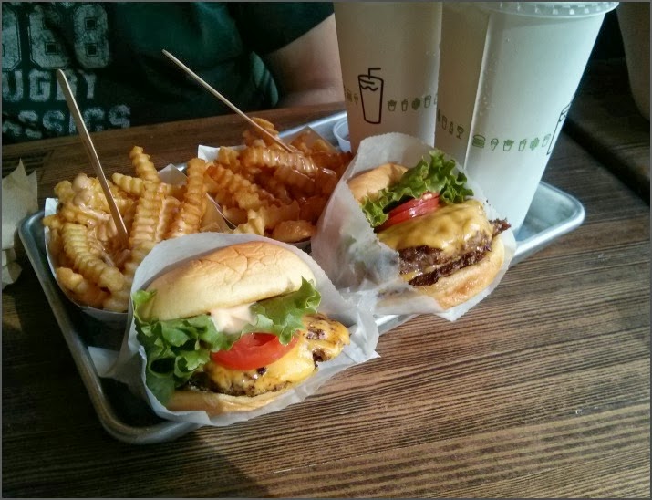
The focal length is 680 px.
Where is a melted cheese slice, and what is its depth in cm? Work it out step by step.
Pixel: (287, 362)
Edges: (222, 390), (347, 331)
Apparent size = √((347 - 222)² + (390 - 331)²) = 138 px
Actual size ≈ 7.6 cm
Depth = focal length · actual size / apparent size = 680 · 7.6 / 138 = 37.4 cm
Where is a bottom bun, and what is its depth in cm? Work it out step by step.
Pixel: (219, 401)
Edges: (165, 405), (292, 386)
Apparent size = √((292 - 165)² + (405 - 386)²) = 128 px
Actual size ≈ 7.0 cm
Depth = focal length · actual size / apparent size = 680 · 7.0 / 128 = 37.2 cm
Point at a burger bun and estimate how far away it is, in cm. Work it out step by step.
Pixel: (225, 281)
Edges: (143, 305), (302, 261)
Apparent size = √((302 - 143)² + (305 - 261)²) = 165 px
Actual size ≈ 9.1 cm
Depth = focal length · actual size / apparent size = 680 · 9.1 / 165 = 37.5 cm
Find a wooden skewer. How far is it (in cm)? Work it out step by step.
Pixel: (93, 157)
Edges: (58, 69), (126, 244)
Apparent size = √((126 - 58)² + (244 - 69)²) = 188 px
Actual size ≈ 11.2 cm
Depth = focal length · actual size / apparent size = 680 · 11.2 / 188 = 40.5 cm
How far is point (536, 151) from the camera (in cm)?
43.8
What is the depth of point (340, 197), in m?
0.44
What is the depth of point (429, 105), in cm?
49.1
